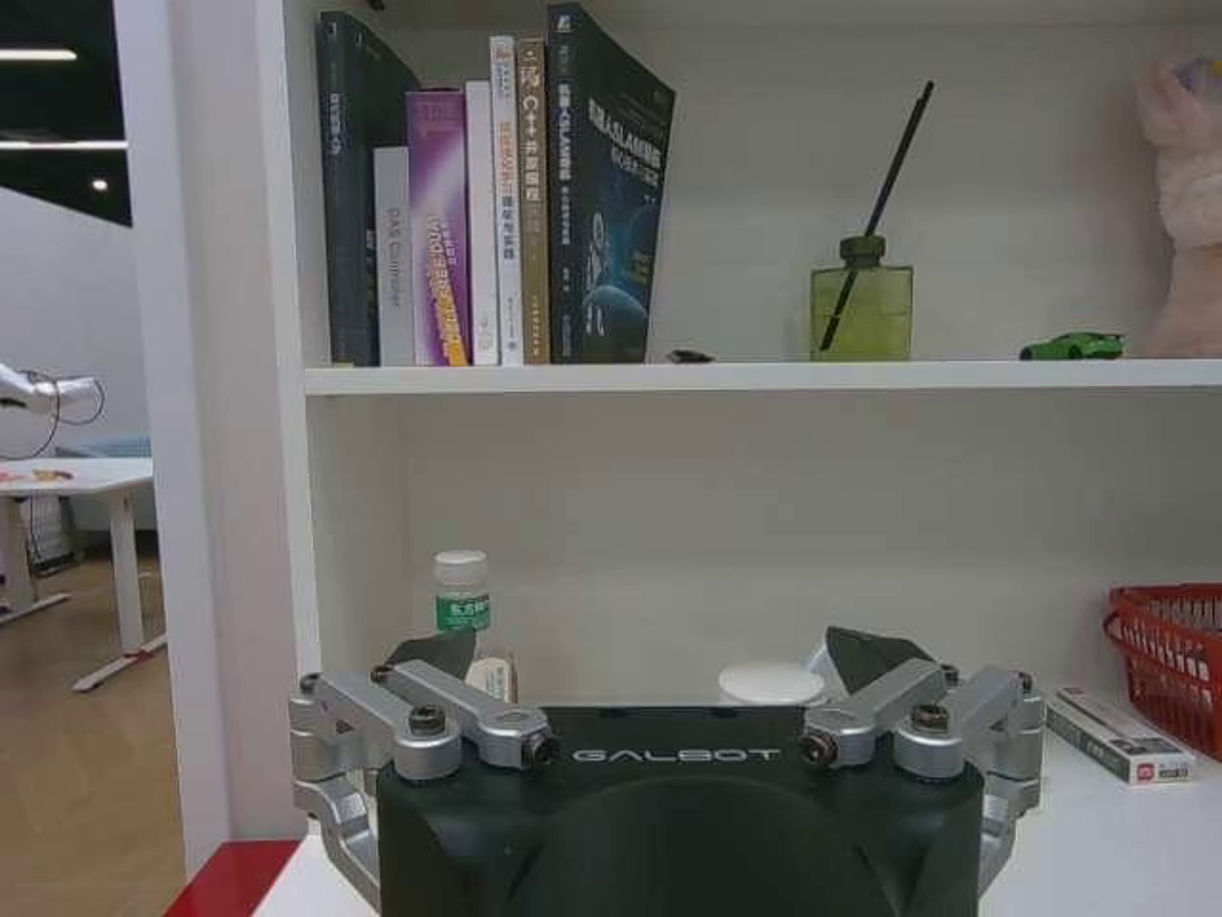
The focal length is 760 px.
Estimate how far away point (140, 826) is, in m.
1.880
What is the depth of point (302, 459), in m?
0.527
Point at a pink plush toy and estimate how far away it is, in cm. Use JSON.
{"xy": [1180, 96], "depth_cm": 64.9}
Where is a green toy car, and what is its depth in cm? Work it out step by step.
Location: (1083, 344)
Edges: (1028, 346), (1123, 346)
Apparent size = 1123 - 1028 = 95 px
Actual size ≈ 7.8 cm
Distance = focal length · actual size / apparent size = 760 · 7.8 / 95 = 62.4 cm
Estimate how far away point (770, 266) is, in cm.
74.6
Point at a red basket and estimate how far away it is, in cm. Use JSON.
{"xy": [1165, 629], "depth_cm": 68.0}
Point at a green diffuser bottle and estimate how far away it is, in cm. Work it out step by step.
Location: (863, 297)
Edges: (812, 298), (911, 298)
Apparent size = 911 - 812 = 99 px
Actual size ≈ 8.7 cm
Distance = focal length · actual size / apparent size = 760 · 8.7 / 99 = 66.8 cm
